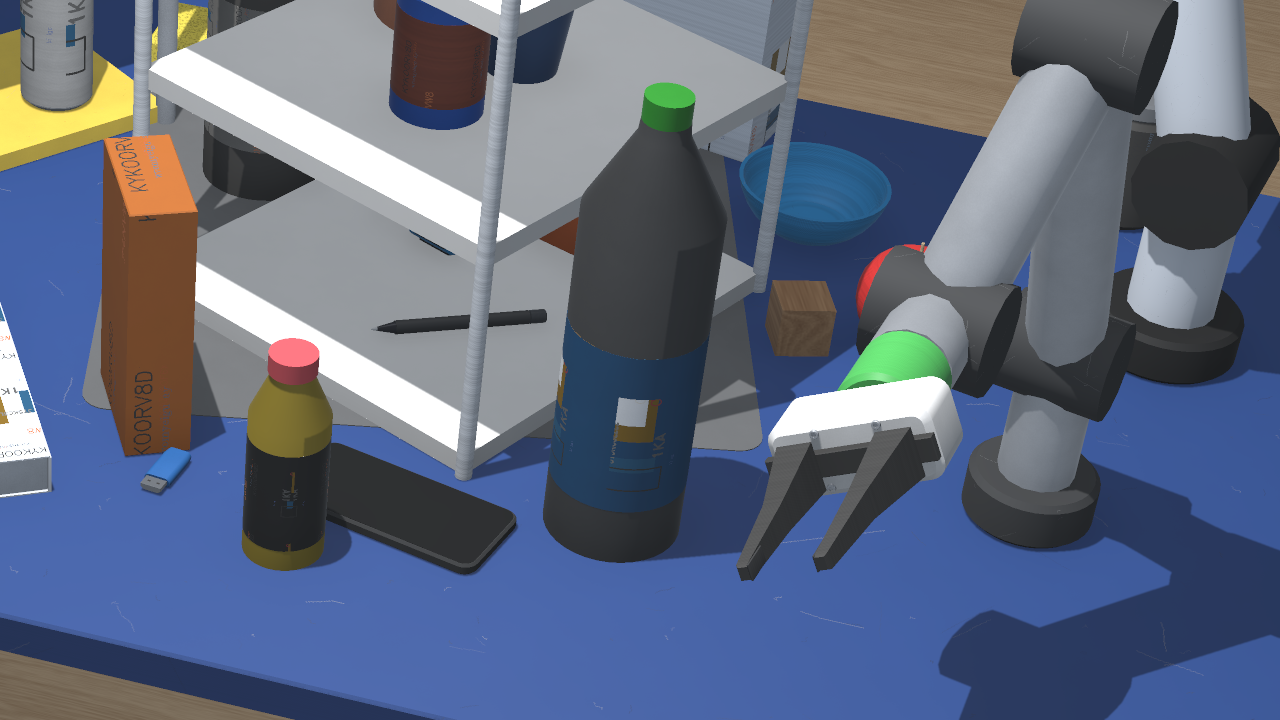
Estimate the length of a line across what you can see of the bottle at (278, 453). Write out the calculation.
True span: about 4.9 cm
Endpoints: (246, 452), (329, 456)
Apparent span = sqrt((329 - 246)^2 + (456 - 452)^2) = 83 px
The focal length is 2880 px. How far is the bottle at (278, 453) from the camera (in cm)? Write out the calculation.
Depth = focal length * true span / apparent span = 2880 * 4.9 / 83 = 170.0 cm
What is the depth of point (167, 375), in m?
1.808
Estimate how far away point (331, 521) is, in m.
1.802
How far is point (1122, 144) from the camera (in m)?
1.637
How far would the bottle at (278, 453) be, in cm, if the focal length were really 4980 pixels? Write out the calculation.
Depth = focal length * true span / apparent span = 4980 * 4.9 / 83 = 294.0 cm
